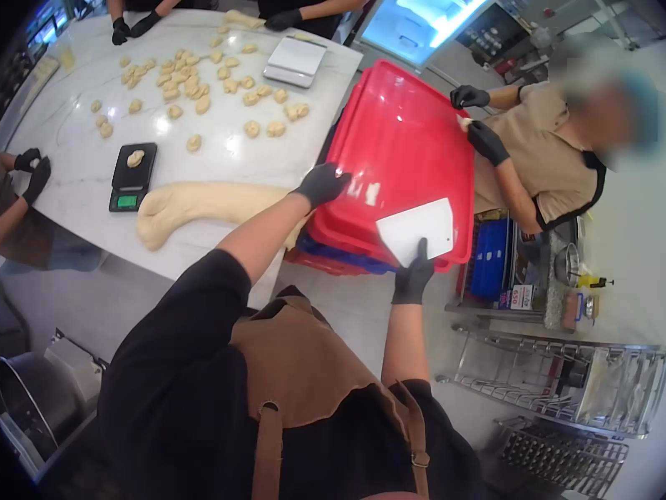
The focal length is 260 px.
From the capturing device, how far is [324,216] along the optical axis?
0.571 meters

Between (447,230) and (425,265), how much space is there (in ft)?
0.381

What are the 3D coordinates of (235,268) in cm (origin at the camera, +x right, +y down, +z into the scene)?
(-15.2, 2.9, 37.9)

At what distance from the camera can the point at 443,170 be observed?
2.168 feet

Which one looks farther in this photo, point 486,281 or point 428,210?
point 486,281

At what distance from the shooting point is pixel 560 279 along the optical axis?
980 mm

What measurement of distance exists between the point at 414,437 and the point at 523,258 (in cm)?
202.3

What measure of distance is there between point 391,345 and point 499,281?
5.078 feet

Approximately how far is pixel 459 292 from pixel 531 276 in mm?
641

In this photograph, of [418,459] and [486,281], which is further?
[486,281]

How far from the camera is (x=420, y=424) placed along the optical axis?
23.8 centimetres

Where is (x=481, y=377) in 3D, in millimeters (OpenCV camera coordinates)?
(1422, 1245, 1958)

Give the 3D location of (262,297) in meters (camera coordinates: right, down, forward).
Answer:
(-0.169, 0.114, 0.594)

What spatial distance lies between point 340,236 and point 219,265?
31.3 centimetres

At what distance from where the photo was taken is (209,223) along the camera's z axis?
1.876ft

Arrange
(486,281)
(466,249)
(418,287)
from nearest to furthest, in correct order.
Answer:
1. (418,287)
2. (466,249)
3. (486,281)

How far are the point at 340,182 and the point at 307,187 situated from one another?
0.082 meters

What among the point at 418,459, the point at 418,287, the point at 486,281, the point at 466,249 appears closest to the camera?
the point at 418,459

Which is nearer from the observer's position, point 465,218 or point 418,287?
point 418,287

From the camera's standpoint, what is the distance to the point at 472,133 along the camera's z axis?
602 mm

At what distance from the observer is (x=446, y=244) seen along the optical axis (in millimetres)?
572

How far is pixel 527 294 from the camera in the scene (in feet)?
3.866

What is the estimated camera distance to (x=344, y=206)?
56.5 cm
